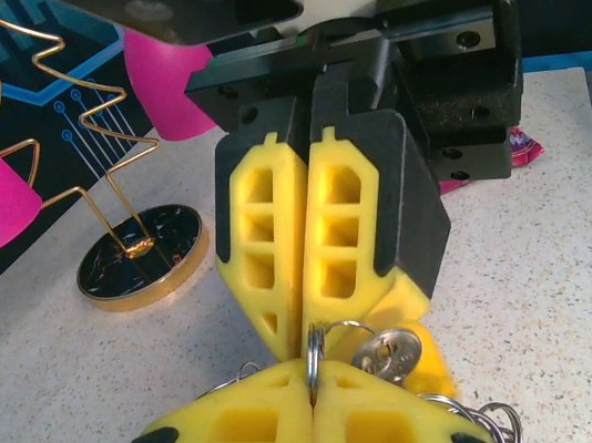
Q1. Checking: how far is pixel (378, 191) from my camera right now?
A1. 10.2cm

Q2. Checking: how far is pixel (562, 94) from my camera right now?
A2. 51.9cm

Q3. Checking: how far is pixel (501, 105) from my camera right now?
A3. 12.0cm

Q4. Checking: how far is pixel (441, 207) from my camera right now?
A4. 13.0cm

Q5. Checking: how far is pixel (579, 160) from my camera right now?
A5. 42.7cm

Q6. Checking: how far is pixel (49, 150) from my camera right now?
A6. 65.4cm

